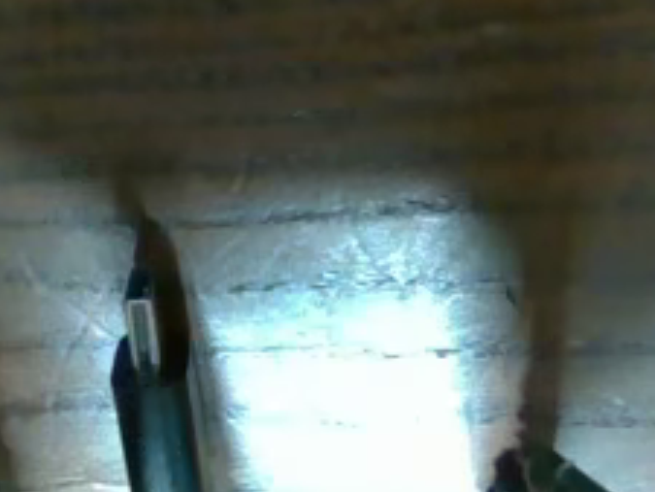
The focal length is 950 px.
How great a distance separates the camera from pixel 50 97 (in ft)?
0.24

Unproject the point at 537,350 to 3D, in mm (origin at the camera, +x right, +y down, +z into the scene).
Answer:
(19, 9, 89)

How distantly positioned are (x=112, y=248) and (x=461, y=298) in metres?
0.03

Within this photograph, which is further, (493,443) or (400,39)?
(493,443)

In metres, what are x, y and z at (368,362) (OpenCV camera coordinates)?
(0.003, 0.011, 0.089)

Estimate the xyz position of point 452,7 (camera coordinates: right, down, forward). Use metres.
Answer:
(0.009, -0.017, 0.070)

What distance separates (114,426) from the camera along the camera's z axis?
3.65 inches

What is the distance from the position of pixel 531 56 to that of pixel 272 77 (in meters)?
0.02

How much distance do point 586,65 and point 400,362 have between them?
0.03 m

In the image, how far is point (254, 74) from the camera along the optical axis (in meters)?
0.07

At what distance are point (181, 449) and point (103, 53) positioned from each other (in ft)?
0.12

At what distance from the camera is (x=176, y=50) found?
0.231ft

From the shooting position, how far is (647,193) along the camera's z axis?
79mm

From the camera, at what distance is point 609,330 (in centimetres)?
8.8

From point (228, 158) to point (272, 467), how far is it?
3.6cm

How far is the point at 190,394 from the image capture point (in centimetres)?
8.5

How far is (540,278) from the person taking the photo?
84mm

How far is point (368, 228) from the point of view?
8.0 cm
